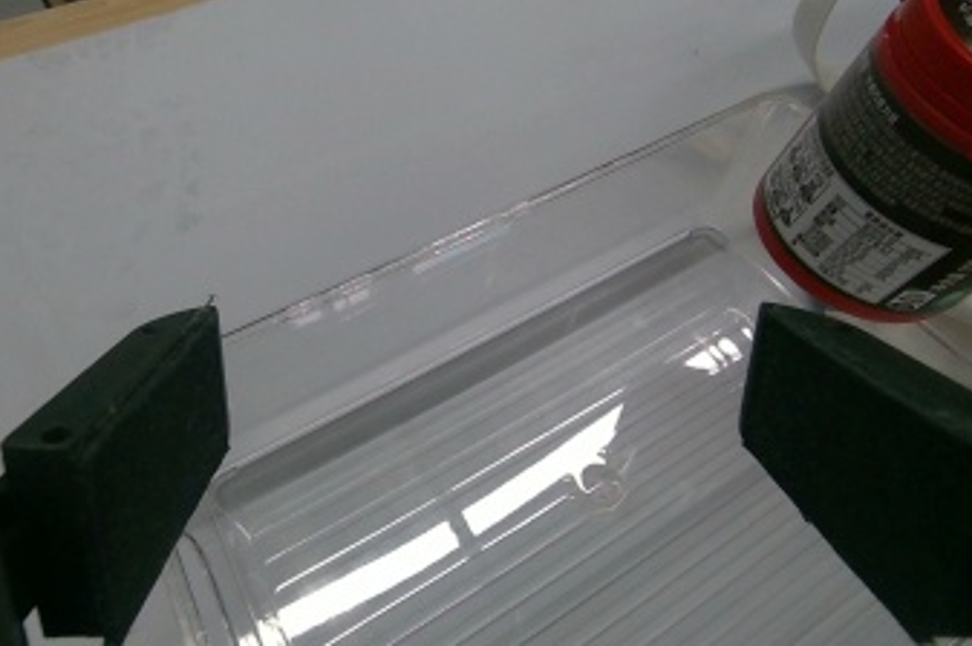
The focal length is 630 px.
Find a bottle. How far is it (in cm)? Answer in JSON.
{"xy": [904, 142], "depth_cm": 14.6}
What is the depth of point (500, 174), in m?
0.319
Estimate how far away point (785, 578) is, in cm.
21.0
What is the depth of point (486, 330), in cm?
26.5
